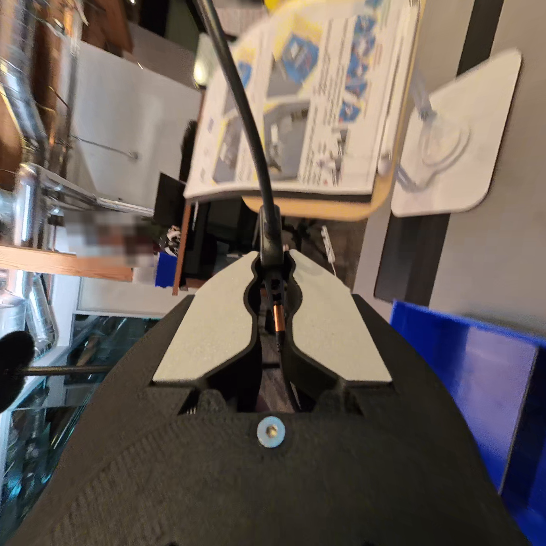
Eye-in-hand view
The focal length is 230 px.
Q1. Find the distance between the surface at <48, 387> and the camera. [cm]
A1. Approximately 303.2cm

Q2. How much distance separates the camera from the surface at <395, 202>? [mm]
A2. Approximately 480mm

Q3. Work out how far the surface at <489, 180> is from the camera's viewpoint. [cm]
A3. Approximately 33.4cm

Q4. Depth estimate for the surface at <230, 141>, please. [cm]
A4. Approximately 41.8cm

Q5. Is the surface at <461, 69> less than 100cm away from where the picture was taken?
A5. Yep

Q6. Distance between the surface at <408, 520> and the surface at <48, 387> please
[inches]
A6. Approximately 176.4in

